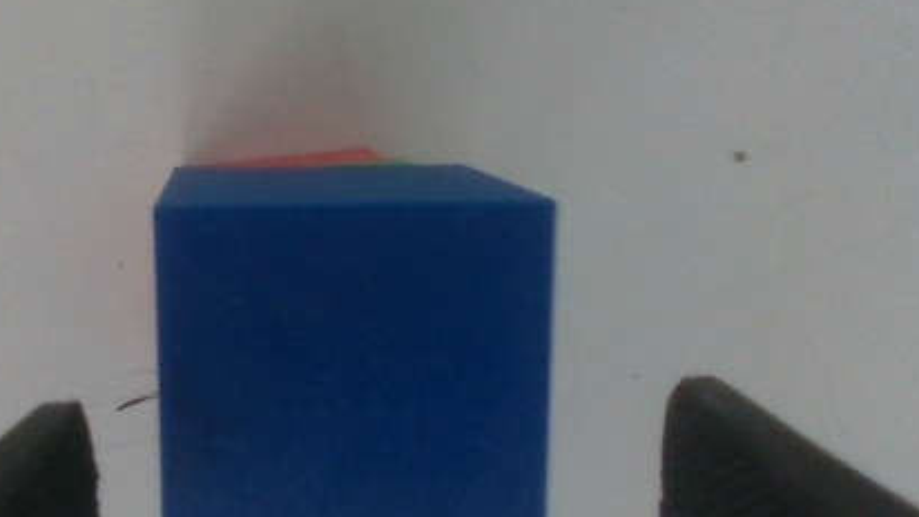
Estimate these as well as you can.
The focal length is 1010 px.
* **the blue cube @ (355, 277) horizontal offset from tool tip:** left by 4 mm
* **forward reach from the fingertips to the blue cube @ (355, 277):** 51 mm
